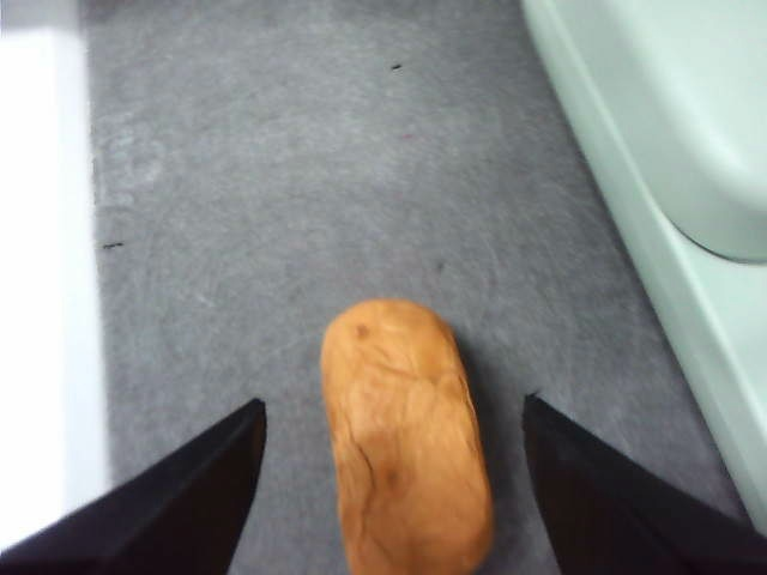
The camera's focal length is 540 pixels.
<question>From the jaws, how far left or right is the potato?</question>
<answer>0.4 centimeters to the right.</answer>
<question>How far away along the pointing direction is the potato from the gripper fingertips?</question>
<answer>2.1 centimeters.</answer>
